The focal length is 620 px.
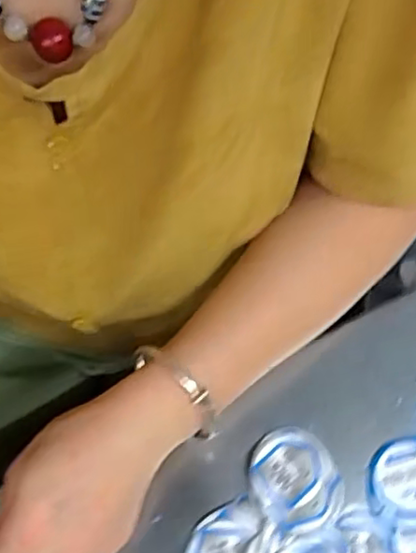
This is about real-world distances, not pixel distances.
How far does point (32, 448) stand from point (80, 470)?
0.03m

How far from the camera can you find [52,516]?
0.968 feet

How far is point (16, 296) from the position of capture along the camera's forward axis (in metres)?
0.36

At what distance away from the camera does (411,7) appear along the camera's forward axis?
0.817 ft

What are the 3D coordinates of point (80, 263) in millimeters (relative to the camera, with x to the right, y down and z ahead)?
(-69, -5, 348)

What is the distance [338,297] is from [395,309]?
10.6cm

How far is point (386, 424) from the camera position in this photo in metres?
0.41

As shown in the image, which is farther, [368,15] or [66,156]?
[66,156]

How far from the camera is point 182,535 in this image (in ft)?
1.22

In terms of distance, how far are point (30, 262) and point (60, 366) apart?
0.24 meters

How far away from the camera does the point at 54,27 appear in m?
0.26

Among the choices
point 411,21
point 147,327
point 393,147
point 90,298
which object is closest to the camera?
point 411,21

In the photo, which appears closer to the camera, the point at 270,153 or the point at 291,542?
the point at 270,153

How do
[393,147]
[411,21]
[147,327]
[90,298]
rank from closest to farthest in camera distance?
[411,21]
[393,147]
[90,298]
[147,327]

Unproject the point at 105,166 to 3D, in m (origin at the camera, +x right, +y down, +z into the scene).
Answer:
(-0.049, -0.051, 0.318)

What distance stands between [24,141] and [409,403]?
0.29 meters

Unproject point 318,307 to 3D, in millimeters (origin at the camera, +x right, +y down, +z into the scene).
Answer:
(64, 19, 354)

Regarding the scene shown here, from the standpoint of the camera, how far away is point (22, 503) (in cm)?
30.1

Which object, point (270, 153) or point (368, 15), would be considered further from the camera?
point (270, 153)

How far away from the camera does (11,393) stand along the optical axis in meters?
0.56

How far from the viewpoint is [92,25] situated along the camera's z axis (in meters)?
0.26

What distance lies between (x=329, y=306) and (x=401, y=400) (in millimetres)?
109

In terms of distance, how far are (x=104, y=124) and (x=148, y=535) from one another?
24.2 centimetres
